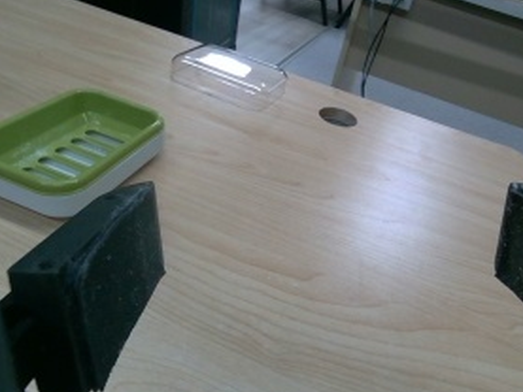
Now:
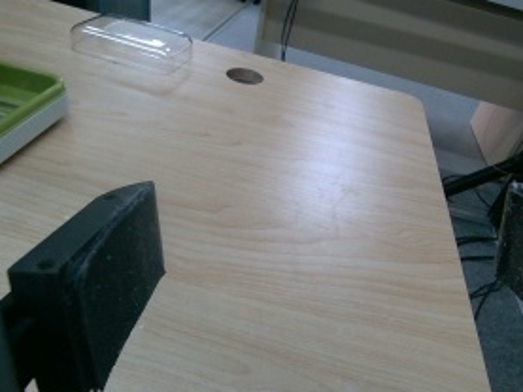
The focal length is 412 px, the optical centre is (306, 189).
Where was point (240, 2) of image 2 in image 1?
[322, 26]
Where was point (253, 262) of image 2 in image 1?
[347, 351]
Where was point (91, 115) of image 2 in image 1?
[184, 153]
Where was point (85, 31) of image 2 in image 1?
[185, 61]
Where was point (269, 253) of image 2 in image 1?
[364, 340]
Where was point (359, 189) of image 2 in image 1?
[464, 265]
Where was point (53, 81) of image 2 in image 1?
[155, 117]
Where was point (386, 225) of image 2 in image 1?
[496, 315]
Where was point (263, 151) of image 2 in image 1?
[357, 208]
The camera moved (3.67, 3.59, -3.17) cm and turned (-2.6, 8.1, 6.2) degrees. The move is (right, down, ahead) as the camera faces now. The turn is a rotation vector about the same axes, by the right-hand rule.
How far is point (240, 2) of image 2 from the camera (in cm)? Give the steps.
Same point in image 1: (322, 26)
Lens distortion: small
Without the rotation = (322, 26) rotated by (2.6, -8.1, -6.2) degrees = (244, 5)
Shift in x = 244 - 240 = 4 px, too small to triangulate
Depth by eye: about 309.9 cm
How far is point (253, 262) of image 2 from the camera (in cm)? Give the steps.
Same point in image 1: (347, 351)
Lens distortion: small
Without the rotation = (347, 351) rotated by (2.6, -8.1, -6.2) degrees = (304, 327)
Shift in y = 327 - 262 = 65 px
Pixels from centre = 327 - 189 = 138 px
Depth = (focal length * move down - pixels from centre * move ahead) / shift = (412 * 3.59 - 138 * (-3.17)) / 65 = (1479.08 - (-437.46)) / 65 = 1916.54 / 65 = 29.5 cm
